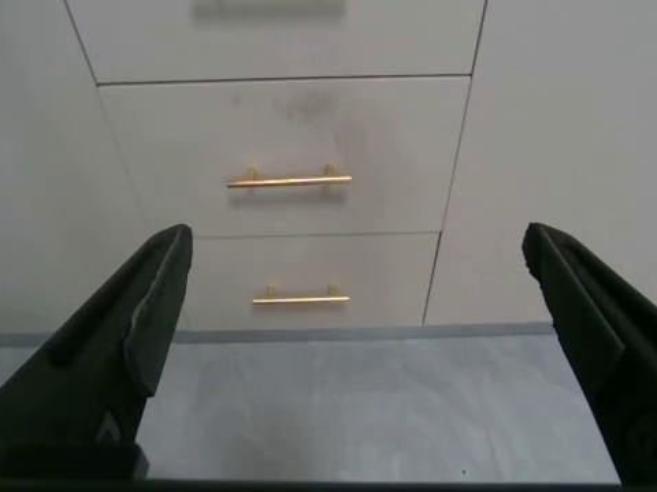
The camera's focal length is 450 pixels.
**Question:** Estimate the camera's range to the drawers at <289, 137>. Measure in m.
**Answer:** It's about 0.539 m away.

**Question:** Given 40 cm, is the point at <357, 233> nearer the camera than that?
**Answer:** no

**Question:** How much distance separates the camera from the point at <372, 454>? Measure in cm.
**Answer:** About 69.8 cm.

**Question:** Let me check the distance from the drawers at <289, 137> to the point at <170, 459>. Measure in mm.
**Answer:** Close to 526 mm.

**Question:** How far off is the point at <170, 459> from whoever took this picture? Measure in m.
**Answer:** It's 0.688 m away.

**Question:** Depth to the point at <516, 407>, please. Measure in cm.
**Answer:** It's roughly 75.7 cm from the lens.

